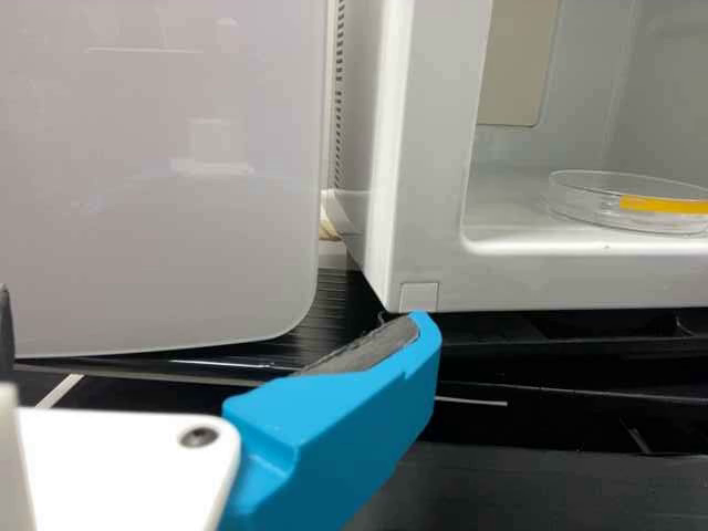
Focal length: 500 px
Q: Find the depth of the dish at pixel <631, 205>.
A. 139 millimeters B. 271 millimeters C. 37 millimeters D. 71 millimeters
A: B
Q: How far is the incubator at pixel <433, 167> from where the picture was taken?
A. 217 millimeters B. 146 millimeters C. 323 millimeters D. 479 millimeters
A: A
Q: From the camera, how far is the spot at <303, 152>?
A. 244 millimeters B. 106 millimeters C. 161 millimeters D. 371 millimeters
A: A
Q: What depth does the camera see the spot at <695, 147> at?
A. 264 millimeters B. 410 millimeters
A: B
